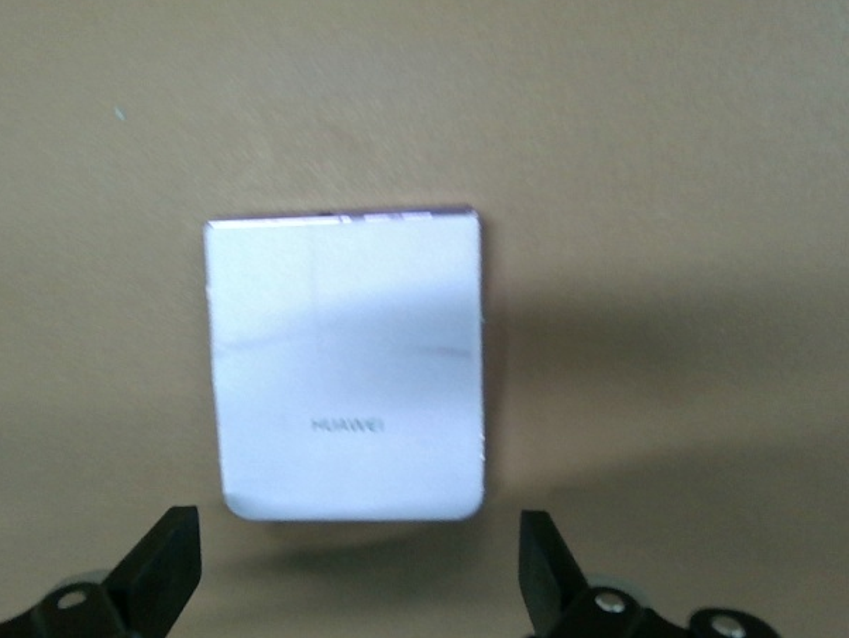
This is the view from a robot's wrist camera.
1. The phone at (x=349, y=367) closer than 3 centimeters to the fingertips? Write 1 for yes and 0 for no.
0
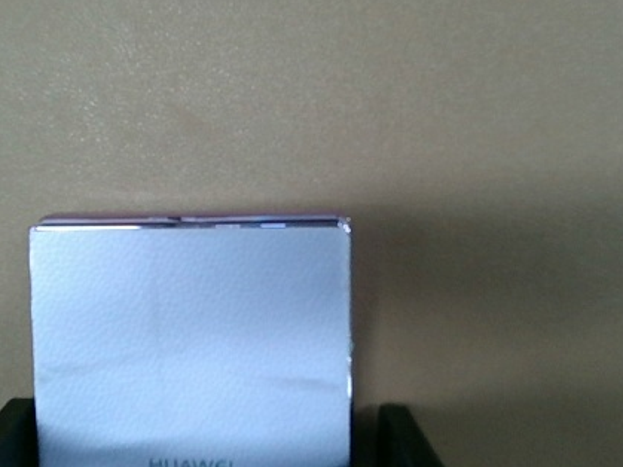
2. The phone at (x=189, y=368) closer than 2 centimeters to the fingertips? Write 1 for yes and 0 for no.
0
